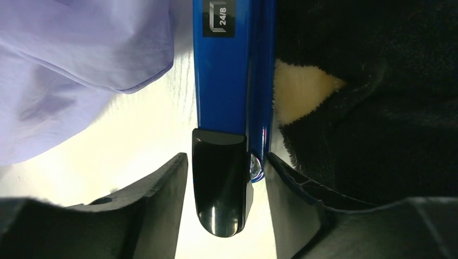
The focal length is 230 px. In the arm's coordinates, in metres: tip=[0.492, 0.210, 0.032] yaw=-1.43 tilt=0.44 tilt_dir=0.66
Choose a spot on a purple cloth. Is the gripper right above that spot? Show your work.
Purple cloth: pixel (86, 48)
Spot straight below the gripper: (225, 156)
Gap right in the image ≈ -0.045 m
Gap up in the image ≈ 0.072 m
Image right, in the arm's axes = (cos(yaw), sin(yaw)) = (cos(-1.43), sin(-1.43)) = (0.140, -0.990)
Image up, in the arm's axes = (-sin(yaw), cos(yaw)) = (0.990, 0.140)
Move = gap right * image right + gap up * image up = -0.045 * (0.140, -0.990) + 0.072 * (0.990, 0.140) = (0.065, 0.055) m
Goal = tip + move = (0.492, 0.210) + (0.065, 0.055) = (0.557, 0.265) m
Length of the move = sqrt(0.065^2 + 0.055^2) = 0.085 m
Lined up (within 0.02 m)? 0.085 >= 0.02, so no
